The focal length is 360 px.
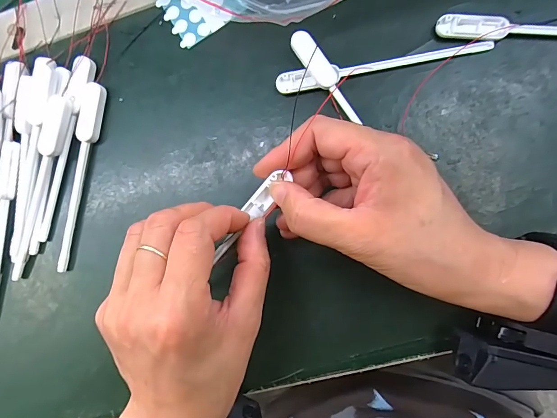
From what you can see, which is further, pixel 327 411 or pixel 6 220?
pixel 327 411

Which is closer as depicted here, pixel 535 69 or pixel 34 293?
pixel 535 69

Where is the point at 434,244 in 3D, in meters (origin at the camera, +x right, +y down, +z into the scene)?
(0.074, 0.017, 0.170)

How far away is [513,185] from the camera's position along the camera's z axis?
23.5cm

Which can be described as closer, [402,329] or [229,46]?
[402,329]

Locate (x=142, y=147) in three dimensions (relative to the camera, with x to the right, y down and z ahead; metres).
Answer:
(-0.106, -0.048, 0.277)

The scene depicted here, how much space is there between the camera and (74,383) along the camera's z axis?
0.273 metres

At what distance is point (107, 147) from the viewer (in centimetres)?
28.2

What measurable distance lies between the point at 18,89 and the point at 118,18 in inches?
3.71

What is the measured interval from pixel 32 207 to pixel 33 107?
7.6 centimetres

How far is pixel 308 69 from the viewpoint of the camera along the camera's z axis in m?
0.251

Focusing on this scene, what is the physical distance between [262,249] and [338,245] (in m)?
0.045

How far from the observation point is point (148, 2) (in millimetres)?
280

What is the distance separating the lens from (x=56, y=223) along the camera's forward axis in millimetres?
283

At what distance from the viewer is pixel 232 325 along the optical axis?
0.616ft

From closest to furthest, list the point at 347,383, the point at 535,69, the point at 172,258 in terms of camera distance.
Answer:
the point at 172,258
the point at 535,69
the point at 347,383

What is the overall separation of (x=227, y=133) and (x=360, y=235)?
138mm

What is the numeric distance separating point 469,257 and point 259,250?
0.106 metres

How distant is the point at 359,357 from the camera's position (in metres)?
0.243

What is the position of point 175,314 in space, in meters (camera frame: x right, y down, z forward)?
(-0.045, 0.046, 0.157)

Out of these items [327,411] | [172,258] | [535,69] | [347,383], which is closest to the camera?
[172,258]

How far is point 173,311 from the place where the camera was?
6.21 inches

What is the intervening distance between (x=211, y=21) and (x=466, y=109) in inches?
7.74
